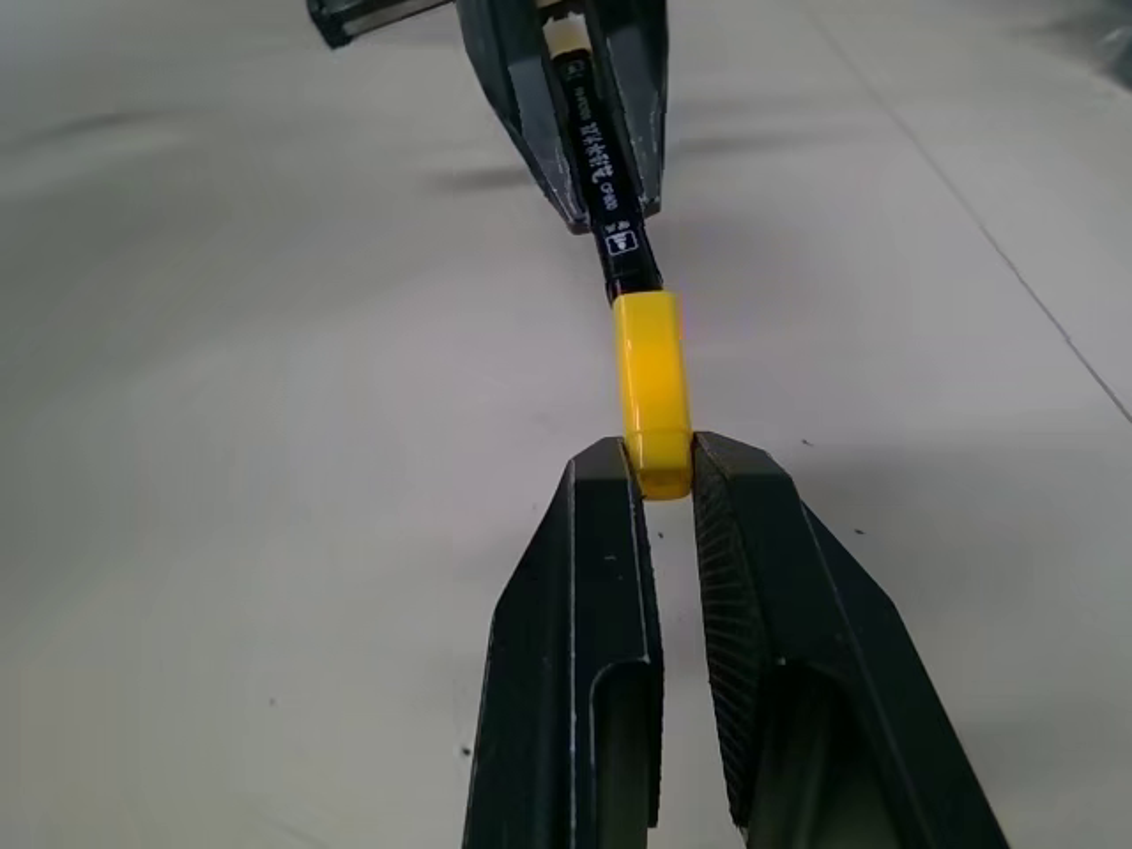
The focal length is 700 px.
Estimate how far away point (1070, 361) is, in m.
0.252
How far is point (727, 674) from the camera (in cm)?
7.2
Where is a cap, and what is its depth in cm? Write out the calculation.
Location: (650, 391)
Endpoints: (644, 293), (664, 499)
Span in the image = sqrt((664 - 644)**2 + (499 - 293)**2) = 207 px
True span ~ 3.1 cm
Depth = focal length * true span / span in the image = 700 * 3.1 / 207 = 10.5 cm
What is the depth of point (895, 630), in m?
0.064
